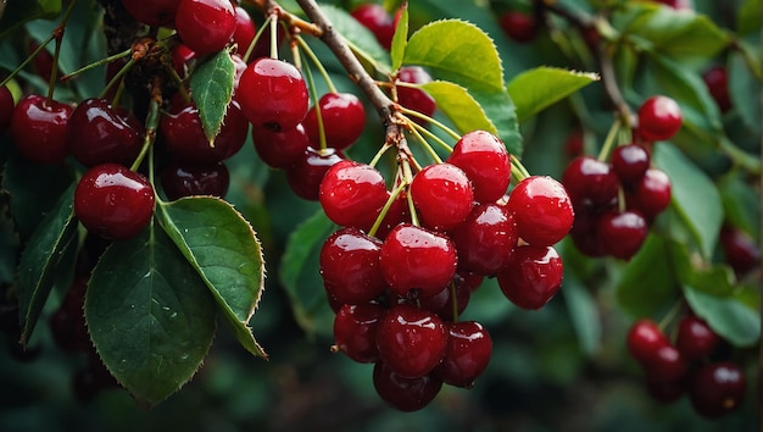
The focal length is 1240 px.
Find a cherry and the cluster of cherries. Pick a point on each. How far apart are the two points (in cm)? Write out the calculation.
Cherry: at (195, 138), depth ~ 35.6 cm
Cluster of cherries: at (434, 262), depth ~ 32.5 cm
Difference in the image plane ~ 7.5 cm
Depth difference = 35.6 - 32.5 = 3.1 cm
Straight-line distance = sqrt(difference in the image plane**2 + depth difference**2) = sqrt(7.5**2 + 3.1**2) = 8.1 cm
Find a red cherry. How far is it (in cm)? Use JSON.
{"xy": [113, 201], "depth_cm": 34.2}
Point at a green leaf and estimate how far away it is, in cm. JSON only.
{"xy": [150, 315], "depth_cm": 35.0}
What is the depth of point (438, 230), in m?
0.34
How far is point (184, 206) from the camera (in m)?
0.36
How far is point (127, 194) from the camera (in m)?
0.34
